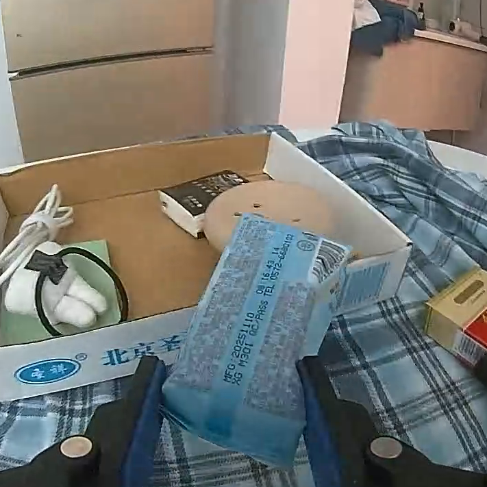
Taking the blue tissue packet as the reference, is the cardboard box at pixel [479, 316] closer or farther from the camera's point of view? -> farther
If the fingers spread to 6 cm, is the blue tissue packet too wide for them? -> no
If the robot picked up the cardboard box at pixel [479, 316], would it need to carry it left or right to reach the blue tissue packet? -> left
